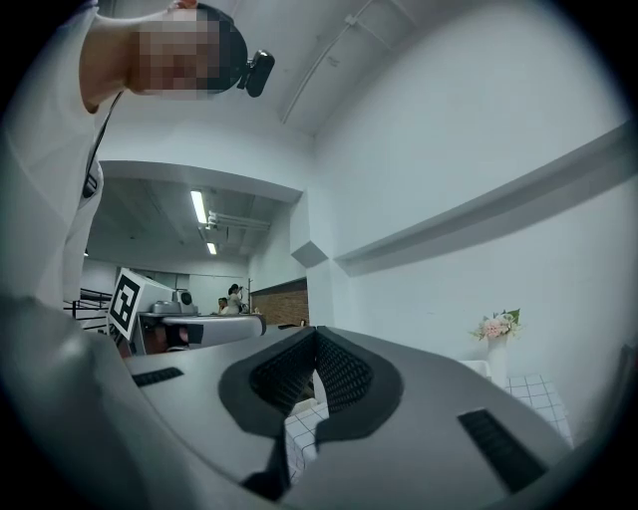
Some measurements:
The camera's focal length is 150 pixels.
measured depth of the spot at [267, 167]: 132 cm
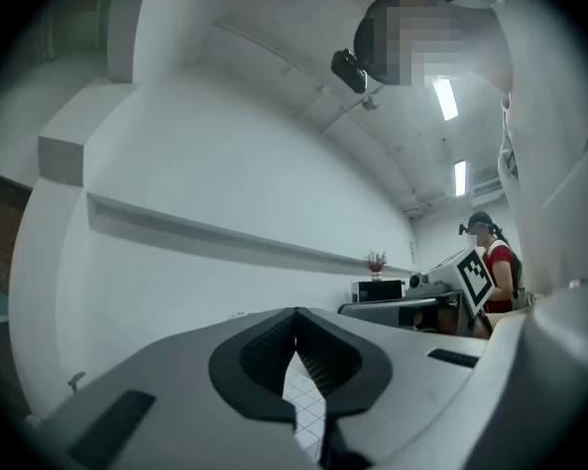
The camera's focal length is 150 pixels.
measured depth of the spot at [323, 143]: 175 cm
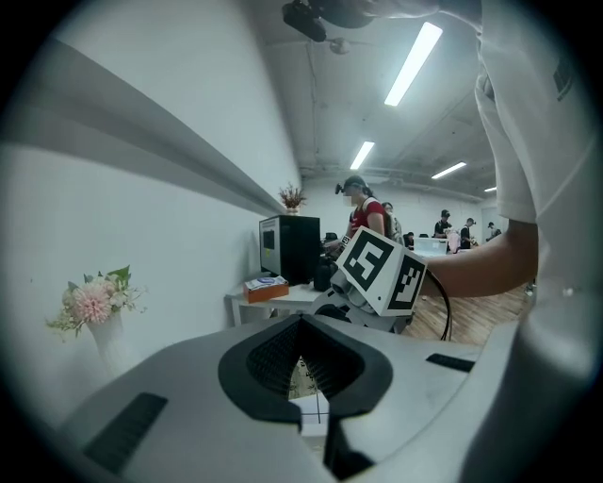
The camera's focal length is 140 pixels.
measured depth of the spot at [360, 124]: 221 cm
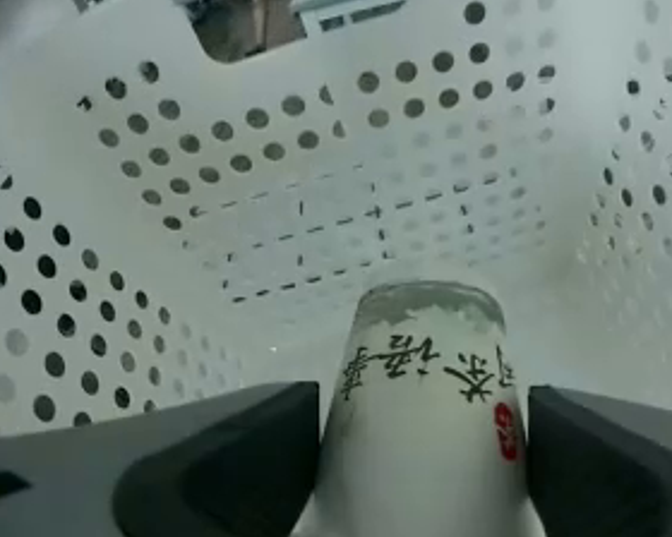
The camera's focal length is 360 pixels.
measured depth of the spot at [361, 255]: 19 cm
